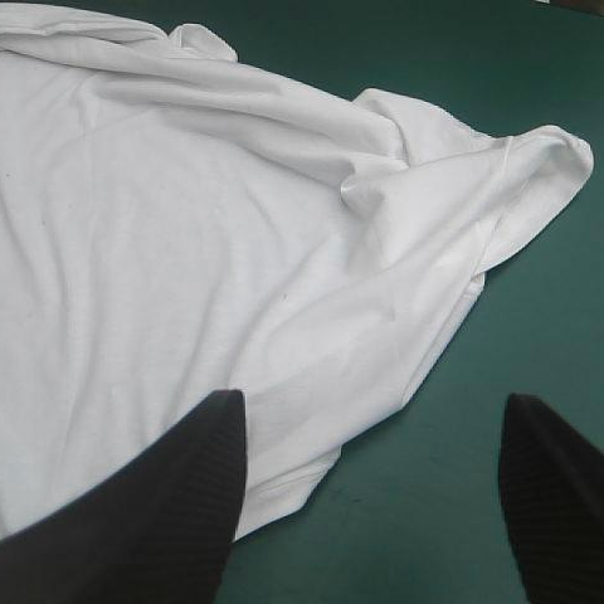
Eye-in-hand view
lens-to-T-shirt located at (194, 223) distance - 50 centimeters.
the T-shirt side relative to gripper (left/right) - Left.
